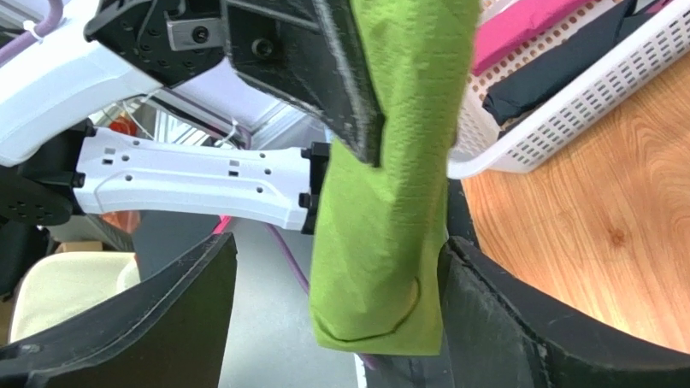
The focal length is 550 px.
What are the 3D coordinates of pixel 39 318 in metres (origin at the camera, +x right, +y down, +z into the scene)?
(-0.770, 0.313, 1.373)

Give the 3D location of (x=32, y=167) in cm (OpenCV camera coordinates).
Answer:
(-24.2, -2.1, 42.0)

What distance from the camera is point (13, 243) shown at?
3.224 metres

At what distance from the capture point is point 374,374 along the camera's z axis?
0.557 meters

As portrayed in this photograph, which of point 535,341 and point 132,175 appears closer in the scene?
point 535,341

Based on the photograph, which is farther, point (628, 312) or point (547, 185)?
point (547, 185)

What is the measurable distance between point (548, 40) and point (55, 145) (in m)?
0.466

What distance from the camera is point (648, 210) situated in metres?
0.437

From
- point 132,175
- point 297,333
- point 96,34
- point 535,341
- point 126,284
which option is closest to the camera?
point 535,341

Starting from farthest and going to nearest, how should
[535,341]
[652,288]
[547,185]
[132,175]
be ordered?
[547,185] > [132,175] > [652,288] > [535,341]

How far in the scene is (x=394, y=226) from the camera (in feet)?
0.428

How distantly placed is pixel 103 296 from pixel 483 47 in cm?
130.1

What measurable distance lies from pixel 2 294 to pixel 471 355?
3697 millimetres

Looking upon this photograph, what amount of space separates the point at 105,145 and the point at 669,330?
45.9 centimetres

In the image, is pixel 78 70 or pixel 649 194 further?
pixel 649 194

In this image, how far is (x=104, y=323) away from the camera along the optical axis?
8.8cm

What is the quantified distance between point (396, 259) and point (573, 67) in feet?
1.401

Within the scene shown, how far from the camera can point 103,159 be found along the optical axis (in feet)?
1.475

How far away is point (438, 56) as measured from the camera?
0.360 ft

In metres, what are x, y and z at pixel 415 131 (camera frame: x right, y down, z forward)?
(0.015, -0.013, 0.117)

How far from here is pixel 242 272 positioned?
773 mm

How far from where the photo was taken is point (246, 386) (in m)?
0.683

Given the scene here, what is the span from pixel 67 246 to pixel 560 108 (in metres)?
1.670
